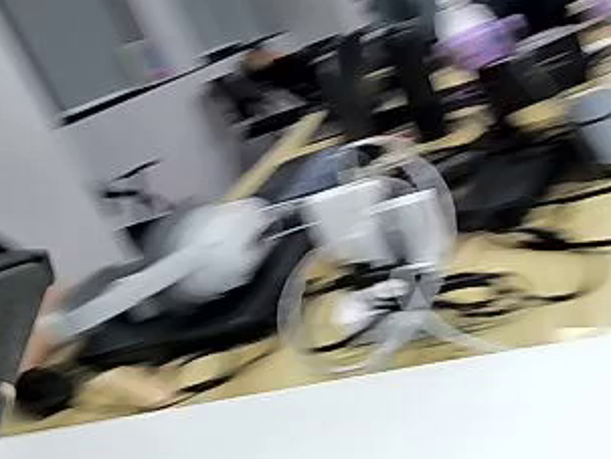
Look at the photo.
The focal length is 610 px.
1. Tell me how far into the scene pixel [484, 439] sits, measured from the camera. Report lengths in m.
About 0.372 metres from the camera.
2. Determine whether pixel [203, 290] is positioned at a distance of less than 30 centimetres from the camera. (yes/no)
No.
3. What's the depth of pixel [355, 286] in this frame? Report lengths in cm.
Depth: 57.5 centimetres.
